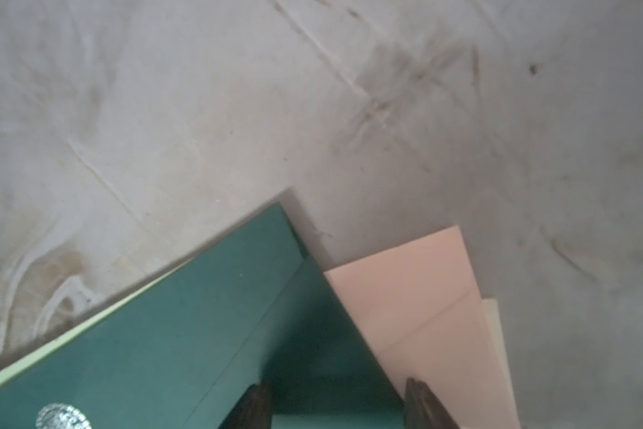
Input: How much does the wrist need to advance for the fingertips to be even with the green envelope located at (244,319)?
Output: Still 0.007 m.
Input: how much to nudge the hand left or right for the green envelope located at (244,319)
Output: My estimate is 0.028 m left.
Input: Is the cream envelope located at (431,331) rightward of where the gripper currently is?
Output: yes
